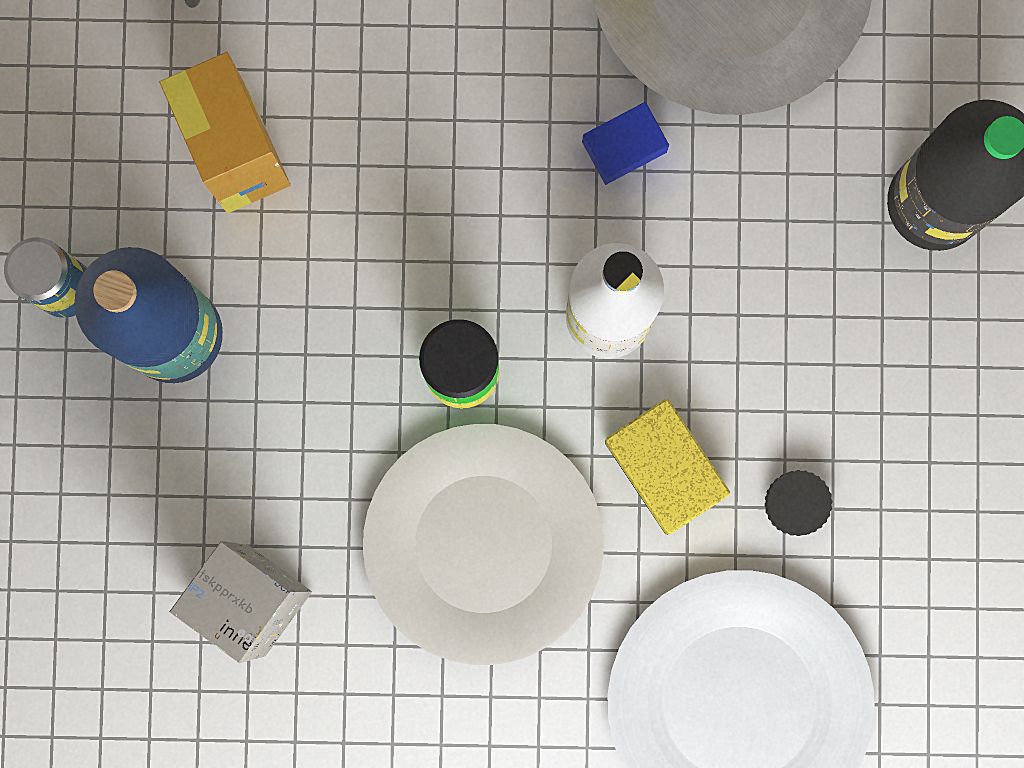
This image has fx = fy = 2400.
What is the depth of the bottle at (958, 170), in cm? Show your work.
Real size ≈ 8.6 cm
Endpoints: (930, 134), (996, 217)
Apparent size = √((996 − 930)² + (217 − 134)²) = 106 px
Distance = focal length × real size / apparent size = 2400 × 8.6 / 106 = 194.7 cm
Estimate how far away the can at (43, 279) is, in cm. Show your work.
Real size ≈ 5.1 cm
Endpoints: (31, 302), (61, 249)
Apparent size = √((61 − 31)² + (302 − 249)²) = 61 px
Distance = focal length × real size / apparent size = 2400 × 5.1 / 61 = 200.7 cm
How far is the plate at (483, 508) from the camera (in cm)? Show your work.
Real size ≈ 20.8 cm
Endpoints: (483, 424), (483, 664)
Apparent size = 664 − 424 = 240 px
Distance = focal length × real size / apparent size = 2400 × 20.8 / 240 = 208.0 cm
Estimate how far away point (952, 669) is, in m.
2.09
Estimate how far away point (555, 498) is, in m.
2.10
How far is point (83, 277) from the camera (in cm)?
188.2
